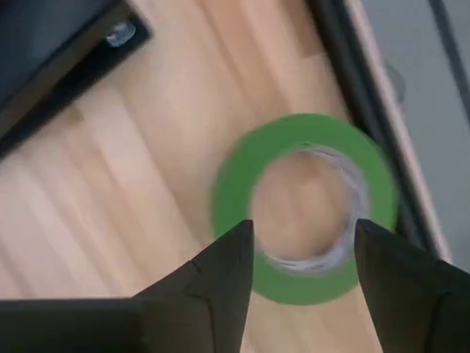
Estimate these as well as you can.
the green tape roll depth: 19 cm
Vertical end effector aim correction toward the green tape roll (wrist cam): Up
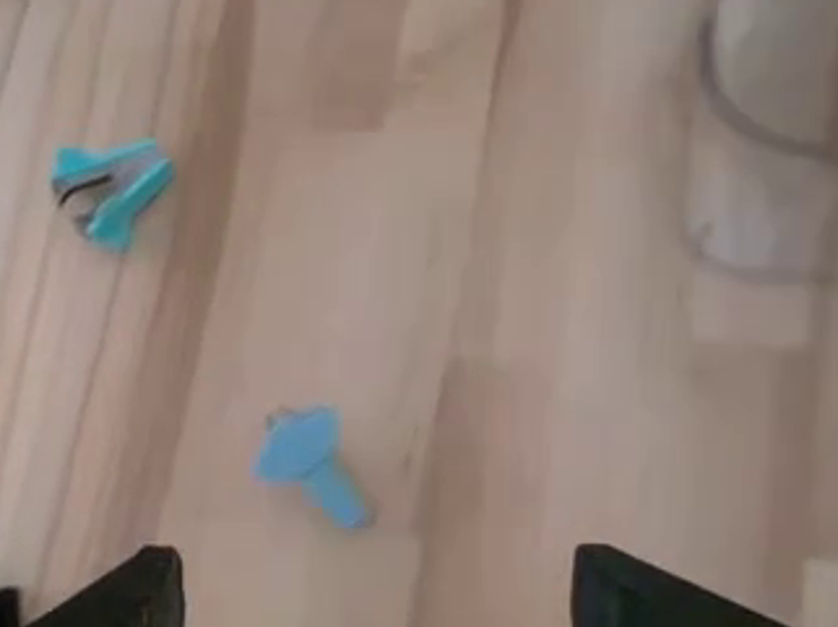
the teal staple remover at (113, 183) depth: 40 cm
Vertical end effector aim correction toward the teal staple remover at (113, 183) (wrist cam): Up
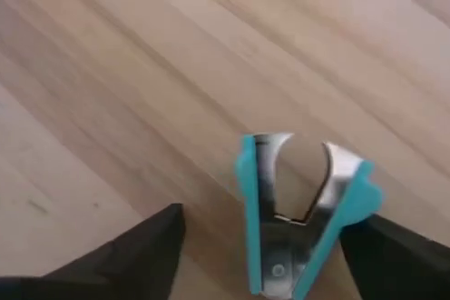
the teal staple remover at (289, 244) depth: 8 cm
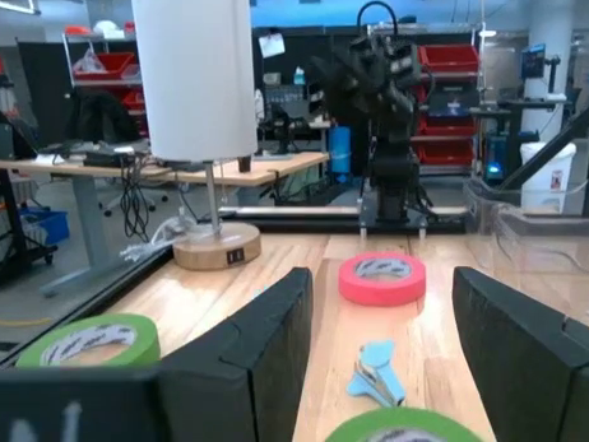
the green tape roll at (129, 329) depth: 43 cm
